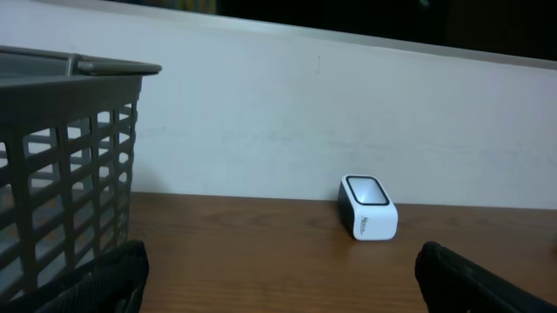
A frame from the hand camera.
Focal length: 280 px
Ranking pixel x=419, y=195 and pixel x=48, y=155 by distance from the camera, which comes out farther?
=> pixel x=419, y=195
From where this photo was taken, how far away is pixel x=271, y=85? Roughly is fine. Don't use digits.
=> fifty-eight centimetres
What is the depth value of pixel x=139, y=141? Roughly is fine. Don't use digits.
=> fifty-eight centimetres
In the actual world, pixel x=419, y=195 is how far from pixel x=271, y=85? Roughly is fine. Don't use digits.
=> forty-six centimetres
